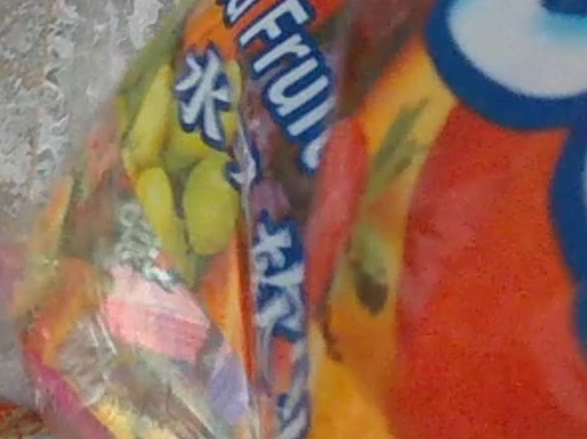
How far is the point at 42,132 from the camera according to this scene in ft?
0.706

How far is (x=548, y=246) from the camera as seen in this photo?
5.2 cm

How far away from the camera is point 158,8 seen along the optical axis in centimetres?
19.9

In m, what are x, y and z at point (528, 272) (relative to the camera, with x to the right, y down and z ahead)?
(0.016, 0.004, 0.052)

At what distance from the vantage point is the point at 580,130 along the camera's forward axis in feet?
0.178

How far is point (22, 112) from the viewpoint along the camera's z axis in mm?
216

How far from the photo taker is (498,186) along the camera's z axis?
0.184 feet

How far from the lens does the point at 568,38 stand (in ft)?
0.190

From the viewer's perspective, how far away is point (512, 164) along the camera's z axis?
0.056m

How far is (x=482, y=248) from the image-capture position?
55mm
